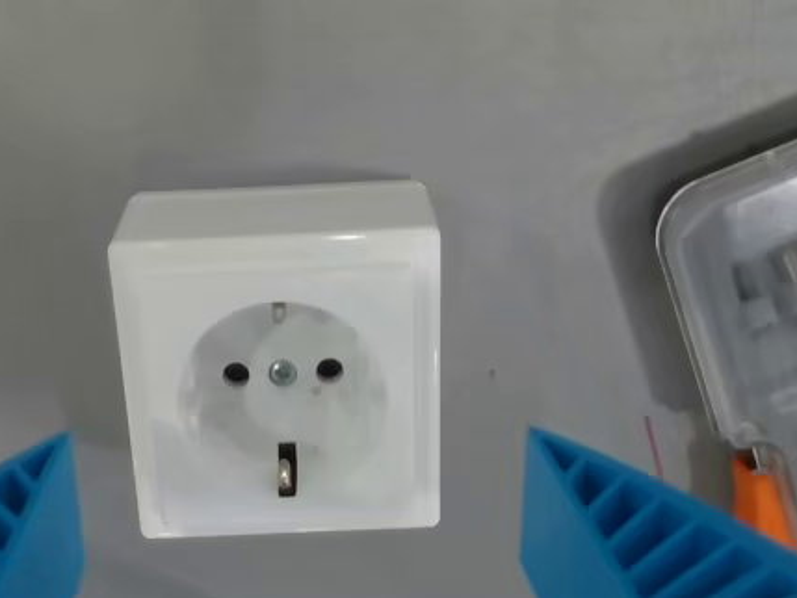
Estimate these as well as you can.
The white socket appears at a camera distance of 221 mm.
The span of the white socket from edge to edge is 59 mm.
